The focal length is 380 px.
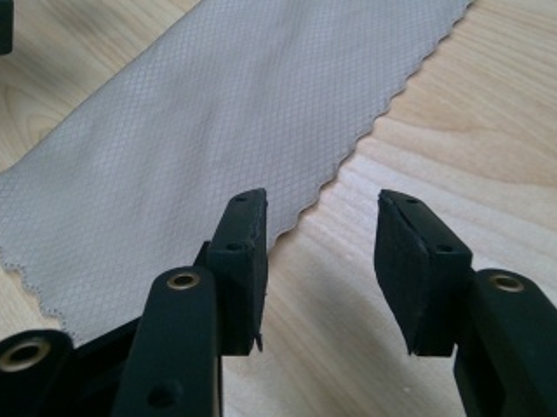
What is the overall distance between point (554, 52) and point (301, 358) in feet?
0.563

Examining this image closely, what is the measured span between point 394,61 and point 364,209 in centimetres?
8.0

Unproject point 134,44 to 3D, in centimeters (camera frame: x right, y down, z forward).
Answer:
(-7.9, -9.1, 21.1)

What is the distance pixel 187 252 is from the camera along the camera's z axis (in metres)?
0.145

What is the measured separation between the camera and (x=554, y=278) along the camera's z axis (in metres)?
0.121

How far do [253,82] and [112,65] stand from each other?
82 millimetres

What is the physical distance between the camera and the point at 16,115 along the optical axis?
0.648ft

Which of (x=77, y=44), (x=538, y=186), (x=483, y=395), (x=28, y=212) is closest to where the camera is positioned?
(x=483, y=395)

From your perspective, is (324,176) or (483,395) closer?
(483,395)

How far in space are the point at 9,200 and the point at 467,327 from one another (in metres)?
0.188

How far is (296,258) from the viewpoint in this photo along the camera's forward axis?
0.454ft

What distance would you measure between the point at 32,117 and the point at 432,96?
0.195 metres

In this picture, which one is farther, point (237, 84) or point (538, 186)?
point (237, 84)

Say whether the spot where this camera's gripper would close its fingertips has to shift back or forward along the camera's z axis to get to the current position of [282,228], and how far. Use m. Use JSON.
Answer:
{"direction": "forward", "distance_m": 0.032}

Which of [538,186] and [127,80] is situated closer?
[538,186]

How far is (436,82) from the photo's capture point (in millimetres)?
167

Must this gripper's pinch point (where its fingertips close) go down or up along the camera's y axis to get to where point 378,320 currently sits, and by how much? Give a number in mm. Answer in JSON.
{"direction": "down", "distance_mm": 31}

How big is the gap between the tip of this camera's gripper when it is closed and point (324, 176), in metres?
0.045

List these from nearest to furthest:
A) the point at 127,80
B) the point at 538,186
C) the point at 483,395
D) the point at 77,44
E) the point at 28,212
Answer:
the point at 483,395 < the point at 538,186 < the point at 28,212 < the point at 127,80 < the point at 77,44

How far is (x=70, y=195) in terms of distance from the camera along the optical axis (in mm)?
168

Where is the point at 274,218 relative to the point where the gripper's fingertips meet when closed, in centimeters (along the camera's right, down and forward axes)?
(-1.4, -0.3, 3.4)

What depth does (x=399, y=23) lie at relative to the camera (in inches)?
7.38

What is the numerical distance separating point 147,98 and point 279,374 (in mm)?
143

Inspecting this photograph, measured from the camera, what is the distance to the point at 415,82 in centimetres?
16.9

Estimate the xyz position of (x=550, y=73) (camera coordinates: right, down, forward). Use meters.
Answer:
(0.119, -0.059, 0.159)

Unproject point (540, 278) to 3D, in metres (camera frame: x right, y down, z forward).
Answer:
(0.087, 0.023, 0.122)

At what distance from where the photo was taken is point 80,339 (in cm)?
13.0
